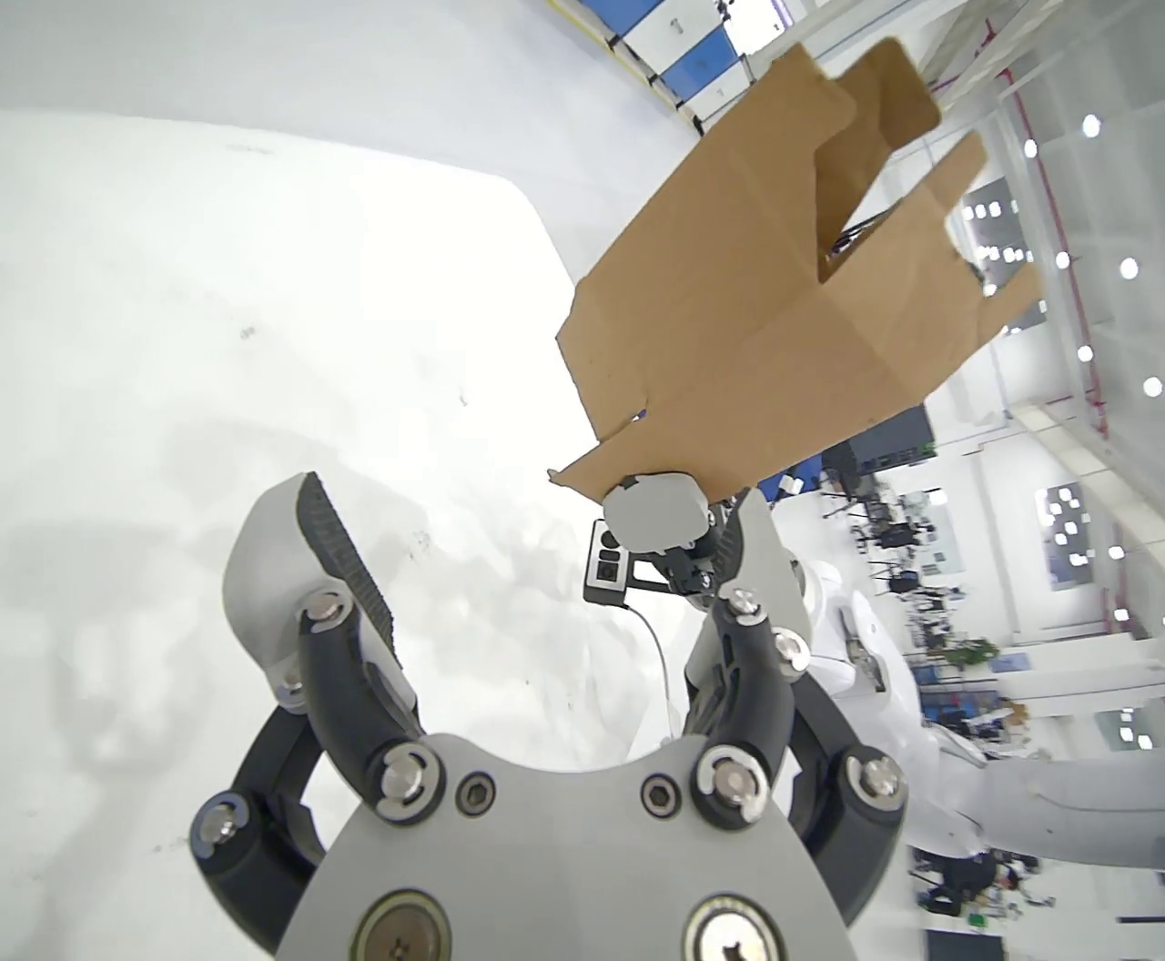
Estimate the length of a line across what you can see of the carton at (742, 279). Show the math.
Actual span ≈ 12.7 cm
Edge pixels: (660, 186), (871, 427)
Apparent span = √((871 - 660)² + (427 - 186)²) = 320 px
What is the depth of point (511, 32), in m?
2.421
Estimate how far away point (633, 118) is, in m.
3.838
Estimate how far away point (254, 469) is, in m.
0.236
